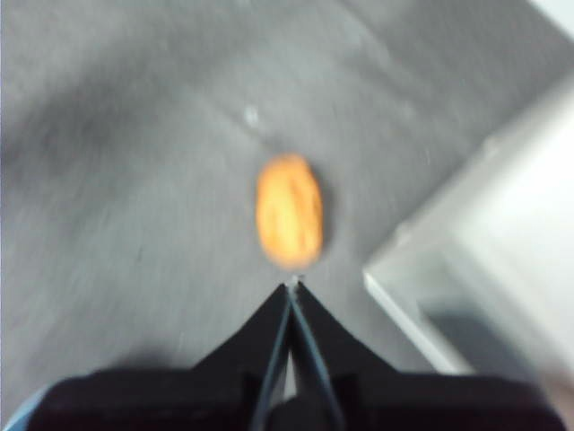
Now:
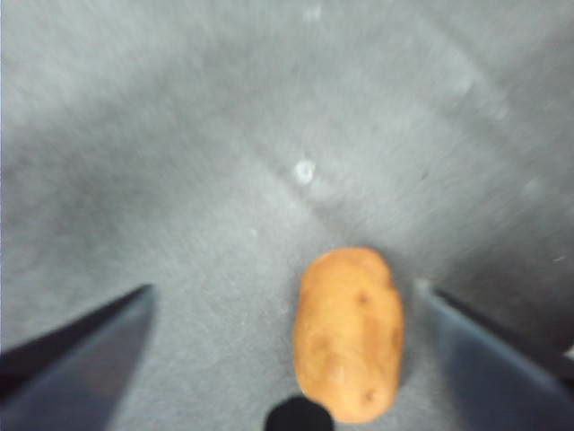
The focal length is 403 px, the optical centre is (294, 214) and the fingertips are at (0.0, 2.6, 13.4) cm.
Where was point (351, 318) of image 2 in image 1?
[288, 199]
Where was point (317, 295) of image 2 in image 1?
[267, 191]
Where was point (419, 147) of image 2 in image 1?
[329, 90]
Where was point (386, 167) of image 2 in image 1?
[307, 106]
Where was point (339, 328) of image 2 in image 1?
[281, 204]
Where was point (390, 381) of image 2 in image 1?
[314, 230]
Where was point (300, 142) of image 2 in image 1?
[246, 95]
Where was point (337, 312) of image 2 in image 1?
[280, 197]
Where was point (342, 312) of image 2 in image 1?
[282, 197]
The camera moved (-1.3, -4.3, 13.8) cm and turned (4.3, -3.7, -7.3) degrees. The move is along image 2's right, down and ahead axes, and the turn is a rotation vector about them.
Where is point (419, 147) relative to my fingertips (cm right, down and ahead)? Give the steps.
Same point in image 1: (329, 90)
Lens distortion: small
Without the rotation = (329, 90) rotated by (-4.3, 3.7, 7.3) degrees = (368, 128)
Parallax in x = 368 - 419 = -51 px
Pixels from centre = 368 - 294 = 74 px
Depth = (focal length * move right - pixels from centre * move ahead) / parallax = (403 * (-1.3) - 74 * 13.8) / (-51) = (-523.9 - 1021.2) / (-51) = -1545.1 / (-51) = 30.3 cm
Right of the camera = (x - centre x) * depth / focal length = (419 - 294) * 30.3 / 403 = 9.4 cm
Down from the camera = (y - centre y) * depth / focal length = (147 - 214) * 30.3 / 403 = -5.0 cm
From the fingertips = (right, down, depth) - fingertips = (9.4, -5.0, 30.3) - (0.0, 2.6, 13.4) = (9.4, -7.6, 16.9) cm
If I closed now, would that point be between the fingertips? no
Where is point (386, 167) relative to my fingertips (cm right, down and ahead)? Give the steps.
Same point in image 1: (307, 106)
Lens distortion: small
Without the rotation = (307, 106) rotated by (-4.3, 3.7, 7.3) degrees = (344, 141)
Parallax in x = 344 - 386 = -42 px
Pixels from centre = 344 - 294 = 50 px
Depth = (focal length * move right - pixels from centre * move ahead) / parallax = (403 * (-1.3) - 50 * 13.8) / (-42) = (-523.9 - 690) / (-42) = -1213.9 / (-42) = 28.9 cm
Right of the camera = (x - centre x) * depth / focal length = (386 - 294) * 28.9 / 403 = 6.6 cm
Down from the camera = (y - centre y) * depth / focal length = (167 - 214) * 28.9 / 403 = -3.4 cm
From the fingertips = (right, down, depth) - fingertips = (6.6, -3.4, 28.9) - (0.0, 2.6, 13.4) = (6.6, -6.0, 15.5) cm
If I closed now, would that point be between the fingertips? no
